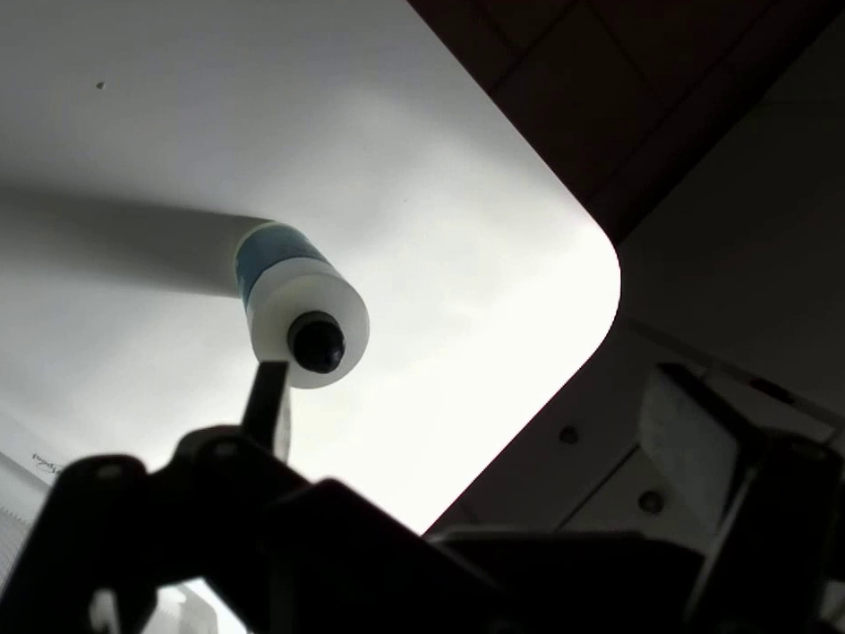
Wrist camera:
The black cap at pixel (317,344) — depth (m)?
Approximately 0.31 metres.
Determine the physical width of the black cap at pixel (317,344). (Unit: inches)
Approximately 1 inch.
